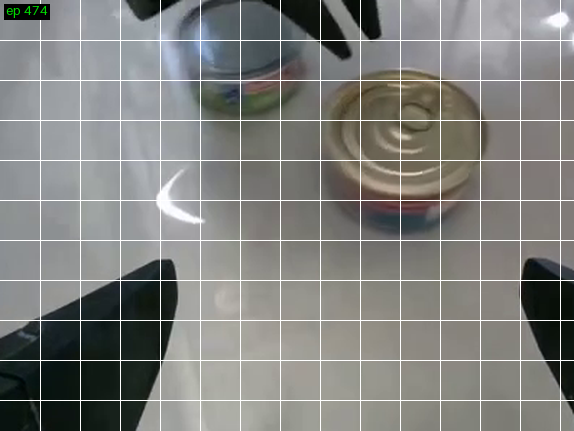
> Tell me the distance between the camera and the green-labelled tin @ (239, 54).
Approx. 30.0 cm.
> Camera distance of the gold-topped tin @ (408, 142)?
Approx. 23.9 cm.
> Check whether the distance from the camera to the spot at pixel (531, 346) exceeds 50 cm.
Nope.
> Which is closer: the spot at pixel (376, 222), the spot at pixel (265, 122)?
The spot at pixel (376, 222).
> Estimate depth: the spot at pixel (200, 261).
Approx. 26.3 cm.
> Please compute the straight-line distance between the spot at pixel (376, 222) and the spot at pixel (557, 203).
Approx. 10.8 cm.
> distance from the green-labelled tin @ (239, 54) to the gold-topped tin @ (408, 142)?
Approx. 12.9 cm.
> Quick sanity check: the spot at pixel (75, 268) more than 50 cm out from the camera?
Nope.
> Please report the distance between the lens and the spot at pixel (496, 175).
Approx. 27.8 cm.
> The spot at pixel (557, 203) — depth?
Approx. 26.6 cm.
